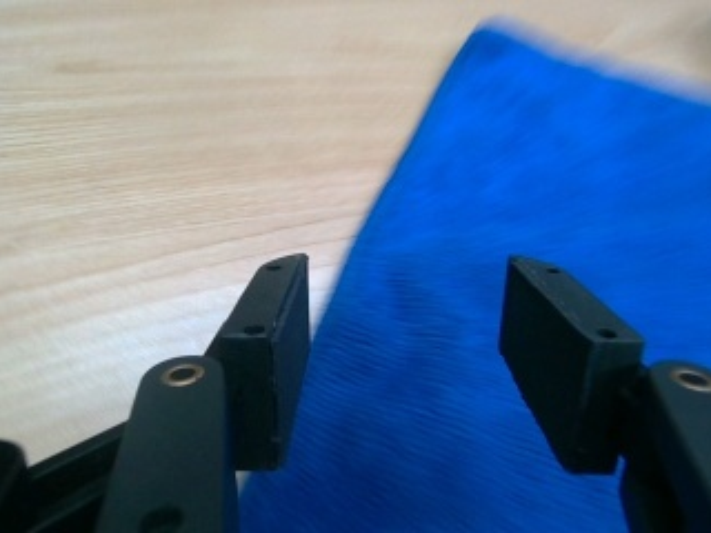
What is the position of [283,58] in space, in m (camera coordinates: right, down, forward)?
(-0.034, -0.098, 0.227)

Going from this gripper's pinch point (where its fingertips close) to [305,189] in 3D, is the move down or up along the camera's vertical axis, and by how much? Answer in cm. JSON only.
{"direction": "up", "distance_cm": 3.7}

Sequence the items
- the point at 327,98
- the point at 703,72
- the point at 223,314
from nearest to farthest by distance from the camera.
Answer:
the point at 223,314, the point at 327,98, the point at 703,72

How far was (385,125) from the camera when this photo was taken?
8.26 inches

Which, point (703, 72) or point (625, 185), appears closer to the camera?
point (625, 185)

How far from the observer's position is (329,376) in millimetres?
146

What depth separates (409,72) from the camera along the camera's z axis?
23.4 centimetres

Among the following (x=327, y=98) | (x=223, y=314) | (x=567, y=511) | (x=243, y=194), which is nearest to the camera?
(x=567, y=511)

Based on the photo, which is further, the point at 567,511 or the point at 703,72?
the point at 703,72

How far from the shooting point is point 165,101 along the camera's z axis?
201 millimetres

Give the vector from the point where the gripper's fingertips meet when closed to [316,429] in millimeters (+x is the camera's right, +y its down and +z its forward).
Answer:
(-22, 39, 24)

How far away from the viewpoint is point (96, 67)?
20.6 centimetres

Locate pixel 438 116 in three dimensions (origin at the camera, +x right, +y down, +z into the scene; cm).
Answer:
(3.8, -6.8, 21.8)

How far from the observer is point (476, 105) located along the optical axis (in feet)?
0.737

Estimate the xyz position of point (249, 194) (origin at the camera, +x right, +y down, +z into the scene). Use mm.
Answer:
(-40, -27, 182)

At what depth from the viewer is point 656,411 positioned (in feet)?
0.201

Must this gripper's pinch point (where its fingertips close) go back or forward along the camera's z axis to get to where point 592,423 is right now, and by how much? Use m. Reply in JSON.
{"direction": "back", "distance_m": 0.041}

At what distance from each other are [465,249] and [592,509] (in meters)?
0.090

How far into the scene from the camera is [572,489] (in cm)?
13.5

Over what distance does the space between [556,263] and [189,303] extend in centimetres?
13.2

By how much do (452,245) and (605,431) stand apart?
11.1 cm

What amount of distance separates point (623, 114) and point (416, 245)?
0.142m

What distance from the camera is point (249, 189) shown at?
18.3 cm

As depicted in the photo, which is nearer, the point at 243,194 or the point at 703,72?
the point at 243,194

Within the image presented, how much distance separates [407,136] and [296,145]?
0.158 feet

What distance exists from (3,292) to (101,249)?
1.17 inches

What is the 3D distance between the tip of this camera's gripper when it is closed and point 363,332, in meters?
0.045
